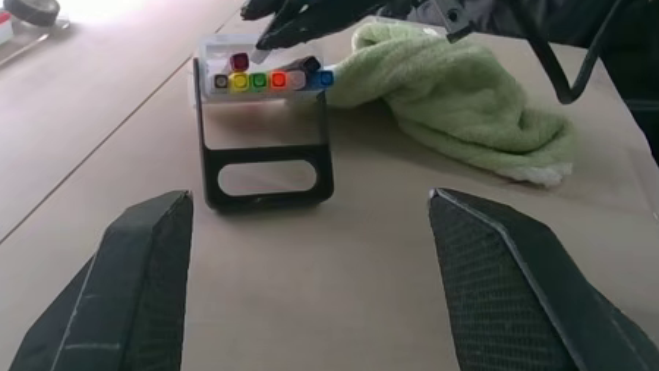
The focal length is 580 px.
[request] Looking at the picture, what's the actual width of the green towel @ (448, 96)? Measure in meters. Digits only.
[reply] 0.077
[request] How long is the green towel @ (448, 96) from one end to the other? Measure in meters. Digits only.
[reply] 0.162
[request] What's the camera's distance to the pen holder @ (264, 125)? Measure in meters. Digits only.
[reply] 0.411
[request] How much distance lies between the green towel @ (448, 96) and the pen holder @ (264, 125), point to point? Measure in meters. Digits only.
[reply] 0.128
